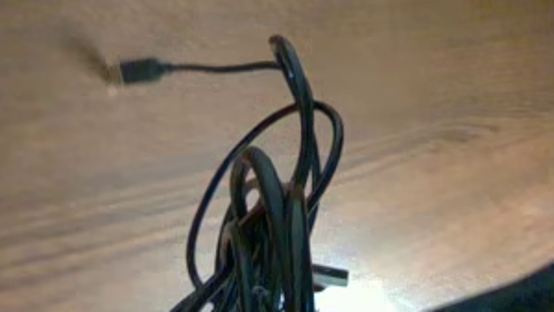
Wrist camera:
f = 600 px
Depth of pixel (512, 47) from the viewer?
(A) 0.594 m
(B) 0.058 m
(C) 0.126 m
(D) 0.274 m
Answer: A
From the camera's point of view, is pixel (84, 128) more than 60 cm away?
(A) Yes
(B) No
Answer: B
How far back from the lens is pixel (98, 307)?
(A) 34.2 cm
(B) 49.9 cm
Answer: A
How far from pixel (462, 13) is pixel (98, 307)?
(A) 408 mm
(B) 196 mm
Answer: A
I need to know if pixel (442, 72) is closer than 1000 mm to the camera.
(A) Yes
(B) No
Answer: A
